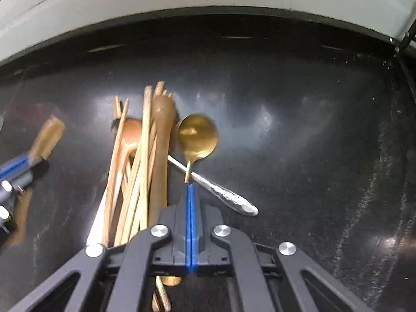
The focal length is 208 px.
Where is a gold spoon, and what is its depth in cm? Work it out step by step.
Pixel: (198, 134)
Endpoints: (180, 150), (217, 143)
Apparent span = √((217 − 180)² + (150 − 143)²) = 38 px
Real span ≈ 3.7 cm
Distance from the camera = focal length × real span / apparent span = 208 × 3.7 / 38 = 20.3 cm
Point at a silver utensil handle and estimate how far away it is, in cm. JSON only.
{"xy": [223, 192], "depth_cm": 18.3}
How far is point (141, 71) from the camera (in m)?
0.247
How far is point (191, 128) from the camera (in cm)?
20.3
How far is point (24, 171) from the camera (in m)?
0.130
